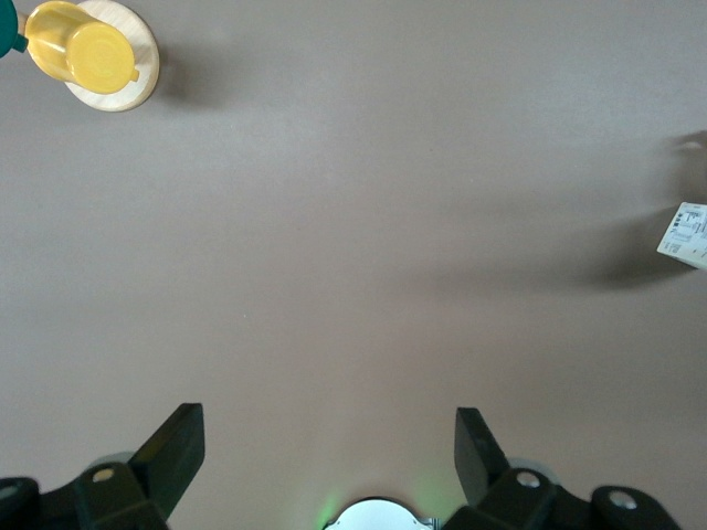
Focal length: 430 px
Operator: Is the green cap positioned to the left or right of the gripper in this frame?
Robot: left
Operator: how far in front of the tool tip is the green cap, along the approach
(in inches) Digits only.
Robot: 7.4
